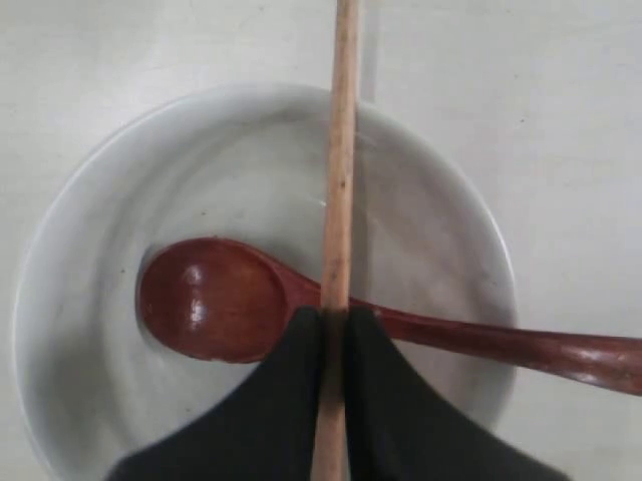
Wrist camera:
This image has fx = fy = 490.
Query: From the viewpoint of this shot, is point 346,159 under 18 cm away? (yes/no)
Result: Yes
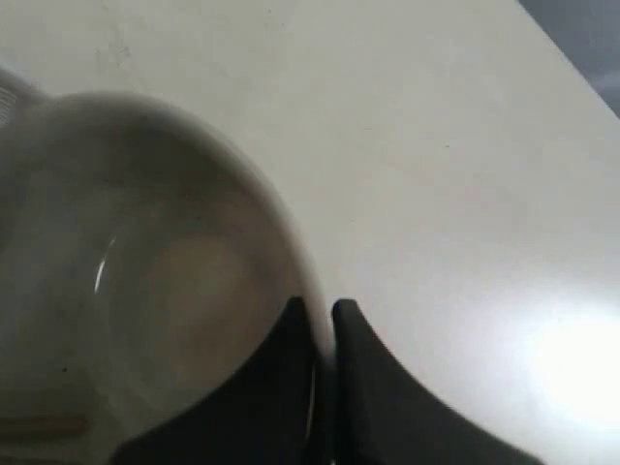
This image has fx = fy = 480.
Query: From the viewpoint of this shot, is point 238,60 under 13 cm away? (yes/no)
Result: No
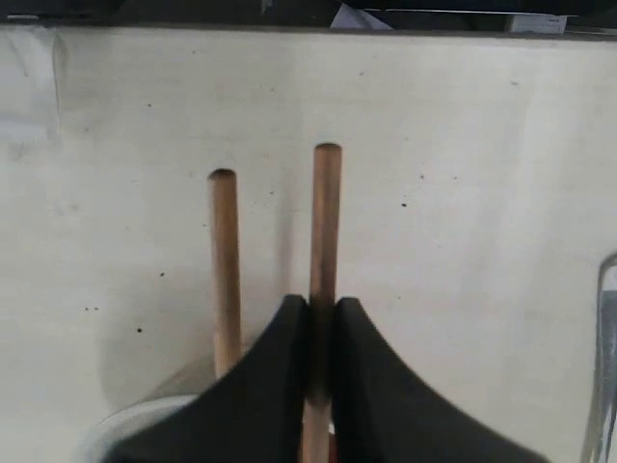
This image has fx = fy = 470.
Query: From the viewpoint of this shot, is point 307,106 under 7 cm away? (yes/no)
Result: No
